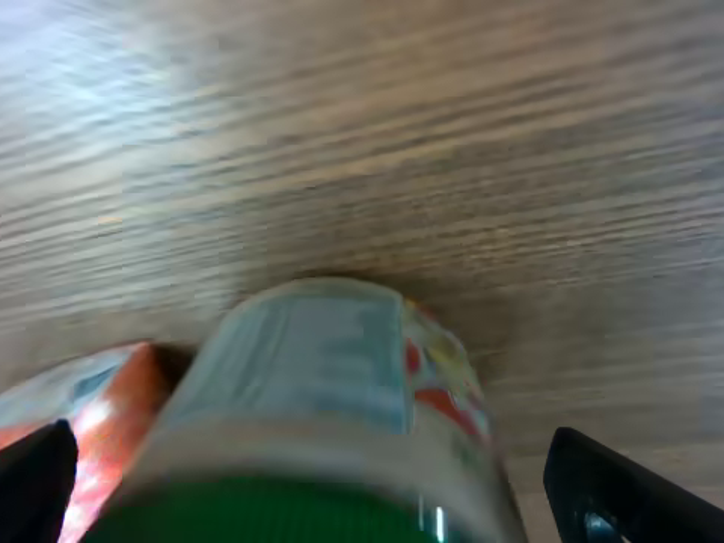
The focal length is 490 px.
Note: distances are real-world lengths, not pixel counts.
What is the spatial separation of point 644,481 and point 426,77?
7.8 cm

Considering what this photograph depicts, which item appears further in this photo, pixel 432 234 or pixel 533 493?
pixel 533 493

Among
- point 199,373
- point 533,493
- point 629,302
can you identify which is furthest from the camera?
point 533,493

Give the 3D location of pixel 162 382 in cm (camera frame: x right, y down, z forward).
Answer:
(-5.2, 2.9, 12.2)

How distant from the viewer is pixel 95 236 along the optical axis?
0.11m

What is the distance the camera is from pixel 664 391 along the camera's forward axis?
0.404 ft

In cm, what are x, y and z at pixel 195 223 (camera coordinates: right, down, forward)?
(-3.9, -1.1, 11.2)

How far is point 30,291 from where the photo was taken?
121 mm

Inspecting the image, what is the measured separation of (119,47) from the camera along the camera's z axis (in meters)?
0.10

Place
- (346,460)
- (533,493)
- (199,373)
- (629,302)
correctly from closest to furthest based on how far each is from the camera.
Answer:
(346,460) → (199,373) → (629,302) → (533,493)

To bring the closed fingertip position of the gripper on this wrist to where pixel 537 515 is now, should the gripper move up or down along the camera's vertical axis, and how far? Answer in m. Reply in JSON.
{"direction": "down", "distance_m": 0.032}

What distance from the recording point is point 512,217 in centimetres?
10.9

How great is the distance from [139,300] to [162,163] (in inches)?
1.44

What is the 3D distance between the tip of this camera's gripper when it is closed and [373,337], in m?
0.03

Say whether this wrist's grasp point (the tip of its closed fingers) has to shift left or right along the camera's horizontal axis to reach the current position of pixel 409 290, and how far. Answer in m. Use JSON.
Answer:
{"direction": "right", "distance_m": 0.021}

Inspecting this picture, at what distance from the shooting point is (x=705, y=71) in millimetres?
97

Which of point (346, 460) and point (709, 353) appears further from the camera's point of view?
point (709, 353)

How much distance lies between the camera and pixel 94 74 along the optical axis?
0.329 ft

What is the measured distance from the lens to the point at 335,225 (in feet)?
0.36

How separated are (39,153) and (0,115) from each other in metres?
0.01

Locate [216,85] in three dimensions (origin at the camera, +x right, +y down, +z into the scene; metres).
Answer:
(-0.031, -0.039, 0.101)

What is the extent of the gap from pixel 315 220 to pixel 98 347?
0.07 meters

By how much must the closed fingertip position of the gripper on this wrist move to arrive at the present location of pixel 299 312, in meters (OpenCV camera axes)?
(-0.003, -0.026, 0.005)

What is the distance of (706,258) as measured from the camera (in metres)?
0.11

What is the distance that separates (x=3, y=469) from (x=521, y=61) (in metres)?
0.11

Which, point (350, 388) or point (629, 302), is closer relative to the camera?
point (350, 388)

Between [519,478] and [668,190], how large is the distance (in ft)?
0.26
